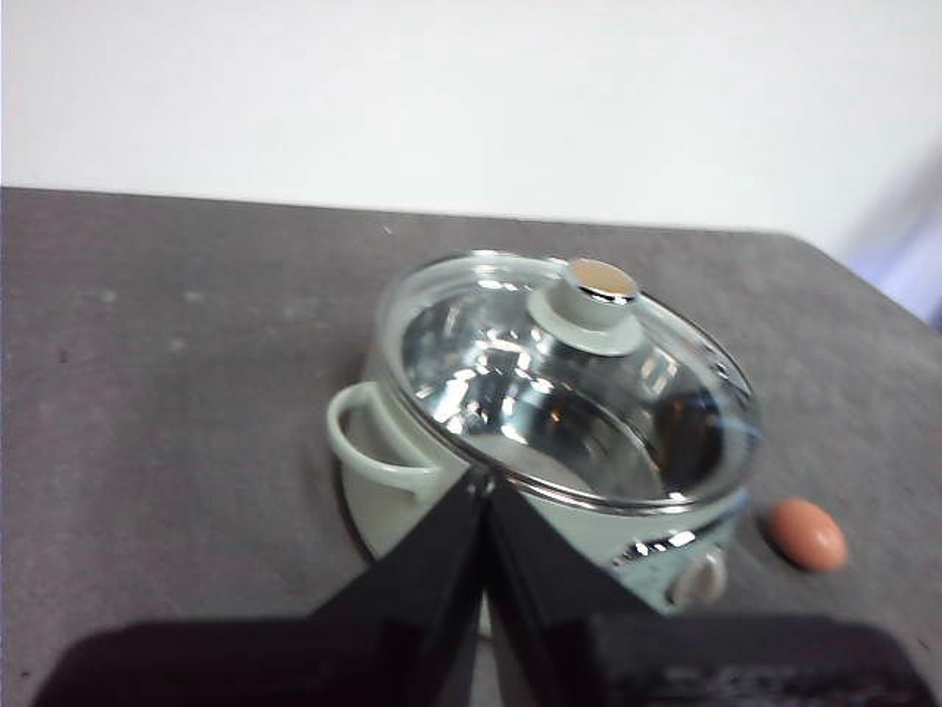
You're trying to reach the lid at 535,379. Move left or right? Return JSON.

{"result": "right"}

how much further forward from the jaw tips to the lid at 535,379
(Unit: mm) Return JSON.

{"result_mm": 356}

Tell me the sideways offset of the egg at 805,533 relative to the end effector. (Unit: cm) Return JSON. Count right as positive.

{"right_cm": 23.8}

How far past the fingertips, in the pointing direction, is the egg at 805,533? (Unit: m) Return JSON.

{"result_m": 0.302}

